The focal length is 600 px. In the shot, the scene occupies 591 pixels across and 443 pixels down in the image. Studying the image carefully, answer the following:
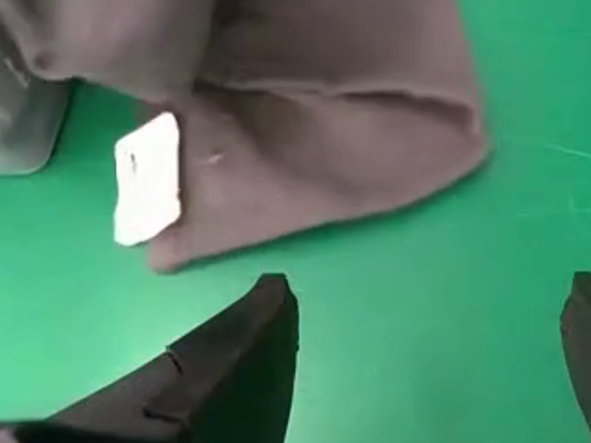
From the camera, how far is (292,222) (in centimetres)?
24.7

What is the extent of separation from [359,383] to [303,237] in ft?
0.21

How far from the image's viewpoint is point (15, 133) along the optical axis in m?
0.26

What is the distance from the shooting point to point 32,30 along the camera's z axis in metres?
0.19

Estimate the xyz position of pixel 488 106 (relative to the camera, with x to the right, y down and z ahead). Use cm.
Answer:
(8.7, -5.2, 26.0)

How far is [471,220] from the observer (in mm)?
239

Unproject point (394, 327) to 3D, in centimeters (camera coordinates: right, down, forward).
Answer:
(3.8, 4.0, 22.6)

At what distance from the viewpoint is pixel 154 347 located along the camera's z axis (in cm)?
23.8

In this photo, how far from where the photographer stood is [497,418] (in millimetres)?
207

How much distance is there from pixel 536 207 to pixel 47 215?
0.679ft

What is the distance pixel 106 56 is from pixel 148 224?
87mm

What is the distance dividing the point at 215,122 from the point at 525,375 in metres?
0.17

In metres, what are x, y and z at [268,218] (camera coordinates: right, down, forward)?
(-0.010, -0.001, 0.250)

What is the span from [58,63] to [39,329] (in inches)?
4.32

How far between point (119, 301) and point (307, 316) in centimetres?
7.5

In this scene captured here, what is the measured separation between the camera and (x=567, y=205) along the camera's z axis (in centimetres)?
23.5

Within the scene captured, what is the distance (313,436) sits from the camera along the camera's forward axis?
21.5cm

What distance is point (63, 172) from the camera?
27.8cm
